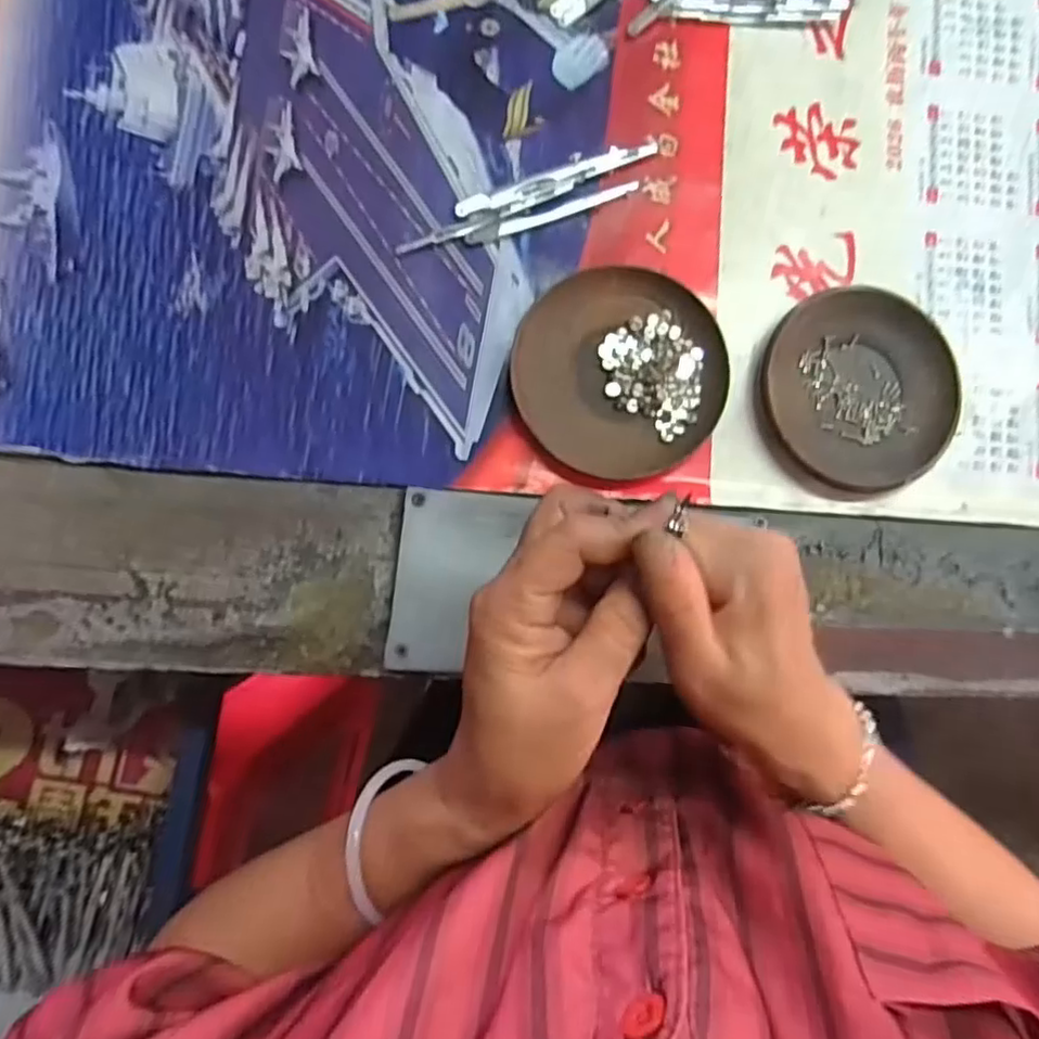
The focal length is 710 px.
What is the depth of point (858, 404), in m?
0.396
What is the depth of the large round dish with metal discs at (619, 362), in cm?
39.1
